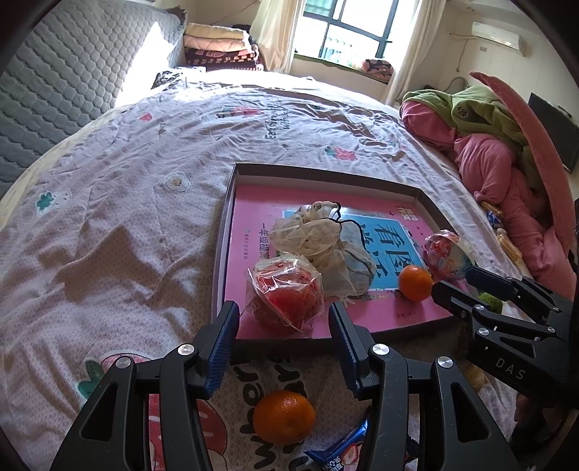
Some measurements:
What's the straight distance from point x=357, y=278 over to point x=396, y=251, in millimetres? 95 millimetres
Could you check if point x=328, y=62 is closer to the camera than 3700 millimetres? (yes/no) Yes.
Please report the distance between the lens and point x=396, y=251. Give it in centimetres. I'd estimate 24.4 centimetres.
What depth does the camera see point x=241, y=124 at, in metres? About 0.411 metres from the camera.
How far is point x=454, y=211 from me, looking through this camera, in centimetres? 37.9 centimetres or so.
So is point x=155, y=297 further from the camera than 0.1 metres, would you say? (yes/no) Yes.
